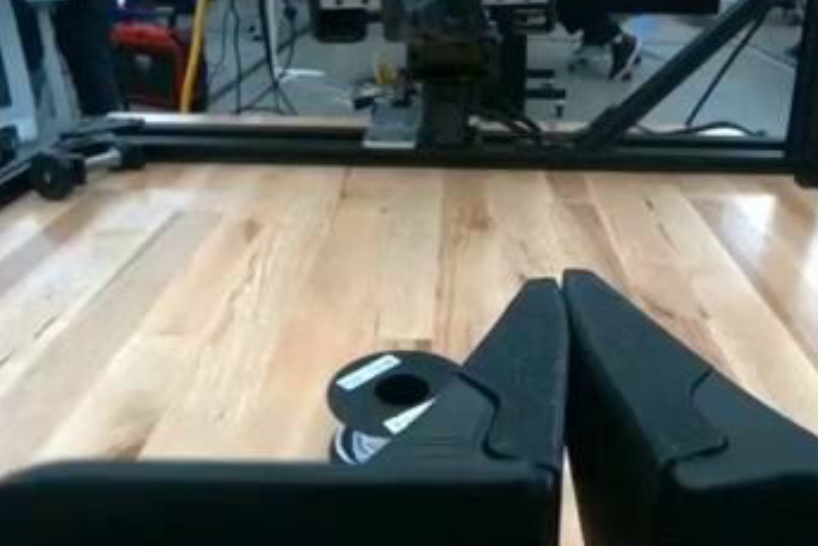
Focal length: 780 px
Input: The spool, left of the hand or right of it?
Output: left
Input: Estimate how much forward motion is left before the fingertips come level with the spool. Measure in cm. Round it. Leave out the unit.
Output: 22
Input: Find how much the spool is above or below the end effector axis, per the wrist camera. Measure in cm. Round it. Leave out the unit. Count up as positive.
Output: -17
